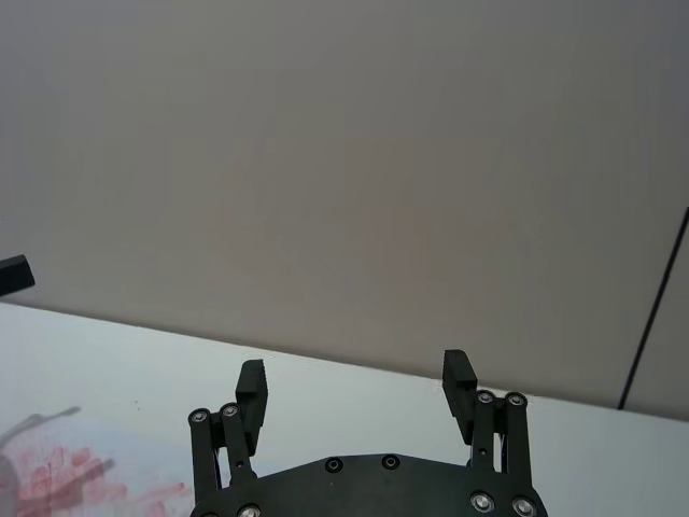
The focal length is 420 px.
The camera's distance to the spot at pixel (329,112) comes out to 36.6 centimetres.
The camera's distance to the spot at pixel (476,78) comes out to 33.4 centimetres.
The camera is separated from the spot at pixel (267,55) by 35.8 centimetres.
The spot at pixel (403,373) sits 45.9 centimetres from the camera.
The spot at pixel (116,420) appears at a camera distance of 36.9 centimetres.
